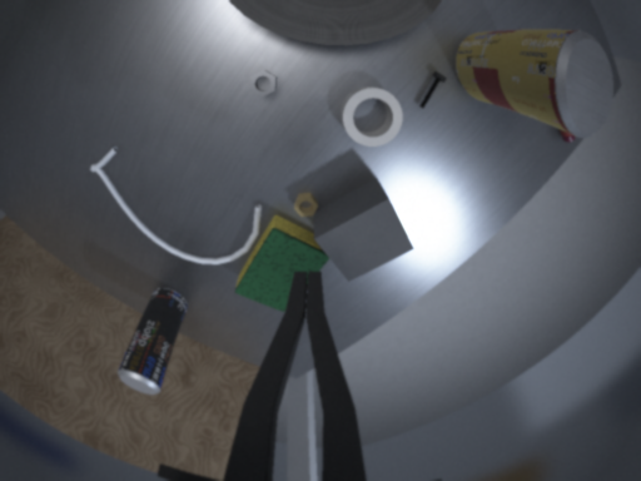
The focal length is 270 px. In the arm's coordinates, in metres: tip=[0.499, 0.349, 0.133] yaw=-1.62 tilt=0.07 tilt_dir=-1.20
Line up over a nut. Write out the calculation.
Nut: pixel (306, 209)
Spot straight below the gripper: (307, 191)
Offset right in the image ~ -0.001 m
Offset up in the image ~ -0.017 m
Image right, in the arm's axes = (cos(yaw), sin(yaw)) = (cos(-1.62), sin(-1.62)) = (-0.049, -0.999)
Image up, in the arm's axes = (-sin(yaw), cos(yaw)) = (0.999, -0.049)
Move = offset right * image right + offset up * image up = -0.001 * (-0.049, -0.999) + (-0.017) * (0.999, -0.049) = (-0.017, 0.002) m
Goal = tip + move = (0.499, 0.349) + (-0.017, 0.002) = (0.482, 0.351) m
Length of the move = sqrt((-0.017)**2 + 0.002**2) = 0.017 m
Lined up before the move (within 0.02 m)? 0.017 < 0.02, so yes
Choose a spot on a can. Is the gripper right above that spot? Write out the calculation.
Can: pixel (540, 75)
Spot straight below the gripper: (307, 191)
Offset right in the image ~ 0.129 m
Offset up in the image ~ 0.123 m
Image right, in the arm's axes = (cos(yaw), sin(yaw)) = (cos(-1.62), sin(-1.62)) = (-0.049, -0.999)
Image up, in the arm's axes = (-sin(yaw), cos(yaw)) = (0.999, -0.049)
Move = offset right * image right + offset up * image up = 0.129 * (-0.049, -0.999) + 0.123 * (0.999, -0.049) = (0.117, -0.135) m
Goal = tip + move = (0.499, 0.349) + (0.117, -0.135) = (0.616, 0.214) m
Length of the move = sqrt(0.117**2 + (-0.135)**2) = 0.179 m
Lined up (within 0.02 m)? 0.179 >= 0.02, so no
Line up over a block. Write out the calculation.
Block: pixel (361, 231)
Spot straight below the gripper: (307, 191)
Offset right in the image ~ 0.044 m
Offset up in the image ~ -0.017 m
Image right, in the arm's axes = (cos(yaw), sin(yaw)) = (cos(-1.62), sin(-1.62)) = (-0.049, -0.999)
Image up, in the arm's axes = (-sin(yaw), cos(yaw)) = (0.999, -0.049)
Move = offset right * image right + offset up * image up = 0.044 * (-0.049, -0.999) + (-0.017) * (0.999, -0.049) = (-0.019, -0.043) m
Goal = tip + move = (0.499, 0.349) + (-0.019, -0.043) = (0.480, 0.306) m
Length of the move = sqrt((-0.019)**2 + (-0.043)**2) = 0.047 m
Lined up before the move (within 0.02 m)? 0.047 >= 0.02, so no
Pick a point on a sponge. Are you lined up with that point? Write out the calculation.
Sponge: pixel (279, 263)
Spot straight below the gripper: (307, 191)
Offset right in the image ~ -0.029 m
Offset up in the image ~ -0.062 m
Image right, in the arm's axes = (cos(yaw), sin(yaw)) = (cos(-1.62), sin(-1.62)) = (-0.049, -0.999)
Image up, in the arm's axes = (-sin(yaw), cos(yaw)) = (0.999, -0.049)
Move = offset right * image right + offset up * image up = -0.029 * (-0.049, -0.999) + (-0.062) * (0.999, -0.049) = (-0.061, 0.032) m
Goal = tip + move = (0.499, 0.349) + (-0.061, 0.032) = (0.438, 0.381) m
Length of the move = sqrt((-0.061)**2 + 0.032**2) = 0.069 m
Lined up (within 0.02 m)? 0.069 >= 0.02, so no
